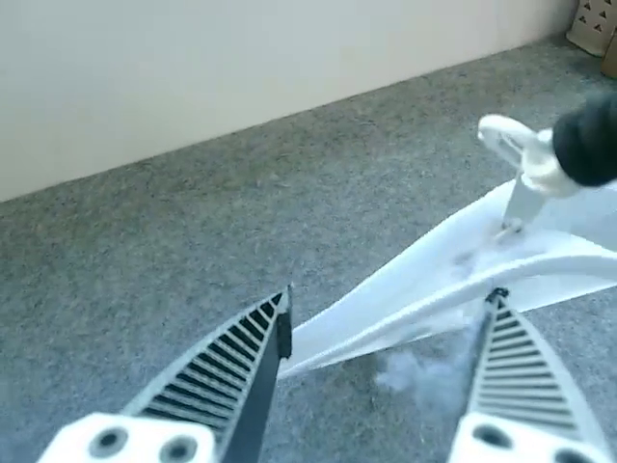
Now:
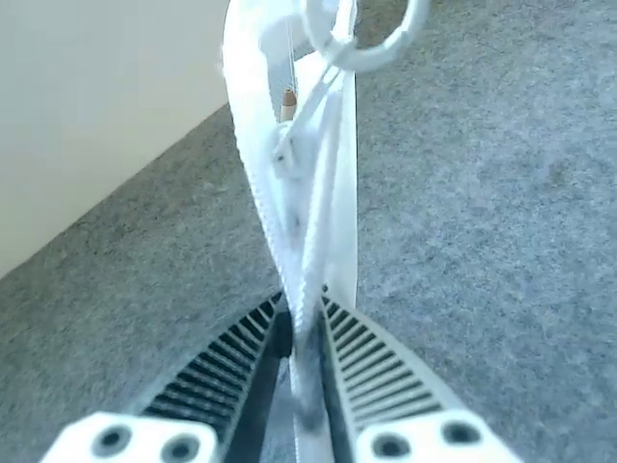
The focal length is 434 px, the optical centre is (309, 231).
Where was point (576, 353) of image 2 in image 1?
hidden
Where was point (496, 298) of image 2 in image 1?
hidden
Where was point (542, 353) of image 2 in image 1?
hidden
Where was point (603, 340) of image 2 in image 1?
hidden
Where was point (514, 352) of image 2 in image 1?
hidden
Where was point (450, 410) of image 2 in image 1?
on the gripper
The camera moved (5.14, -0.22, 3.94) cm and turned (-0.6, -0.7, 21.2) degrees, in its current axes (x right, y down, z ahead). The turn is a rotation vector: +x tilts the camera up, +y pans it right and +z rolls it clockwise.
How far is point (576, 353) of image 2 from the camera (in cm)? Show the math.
In image 1: hidden, so can't triangulate
Depth ≈ 29.8 cm
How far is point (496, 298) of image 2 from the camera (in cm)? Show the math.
In image 1: hidden, so can't triangulate
Depth ≈ 34.1 cm
